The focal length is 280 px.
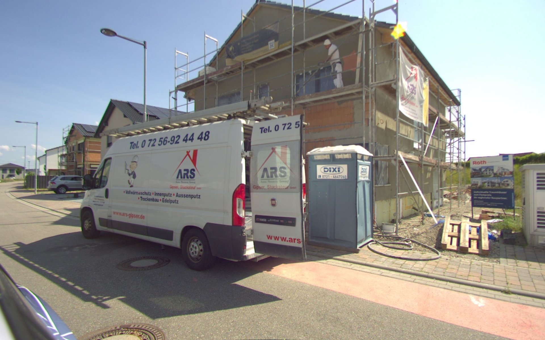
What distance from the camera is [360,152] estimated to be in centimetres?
589

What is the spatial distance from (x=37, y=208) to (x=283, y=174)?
52.8 ft

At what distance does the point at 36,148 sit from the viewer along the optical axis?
85.1 ft

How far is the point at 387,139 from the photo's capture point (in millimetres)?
9644

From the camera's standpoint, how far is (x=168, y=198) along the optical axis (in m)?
4.92

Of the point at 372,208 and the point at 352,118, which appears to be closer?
the point at 372,208

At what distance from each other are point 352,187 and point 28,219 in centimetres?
1165

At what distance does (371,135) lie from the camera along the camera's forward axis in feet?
26.8

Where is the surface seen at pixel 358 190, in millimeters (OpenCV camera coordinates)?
(1835, 424, 5750)

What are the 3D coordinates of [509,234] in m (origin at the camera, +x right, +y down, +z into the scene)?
(5.66, 1.50, 6.64)

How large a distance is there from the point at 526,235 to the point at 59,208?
18.3 meters

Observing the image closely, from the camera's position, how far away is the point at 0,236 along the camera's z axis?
742 centimetres

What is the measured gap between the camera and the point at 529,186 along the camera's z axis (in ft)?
22.2

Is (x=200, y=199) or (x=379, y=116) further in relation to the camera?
(x=379, y=116)

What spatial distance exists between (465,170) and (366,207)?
14.6 m

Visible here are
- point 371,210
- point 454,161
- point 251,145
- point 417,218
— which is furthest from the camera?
point 454,161

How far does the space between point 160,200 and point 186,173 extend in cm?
81

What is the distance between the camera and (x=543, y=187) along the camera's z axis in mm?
5962

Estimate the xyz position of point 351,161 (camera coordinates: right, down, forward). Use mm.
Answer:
(1729, -161, 5872)

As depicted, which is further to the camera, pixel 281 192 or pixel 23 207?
pixel 23 207

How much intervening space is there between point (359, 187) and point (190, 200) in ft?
11.2

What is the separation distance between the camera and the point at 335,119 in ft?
32.5

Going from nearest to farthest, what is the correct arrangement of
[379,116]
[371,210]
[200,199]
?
1. [200,199]
2. [371,210]
3. [379,116]
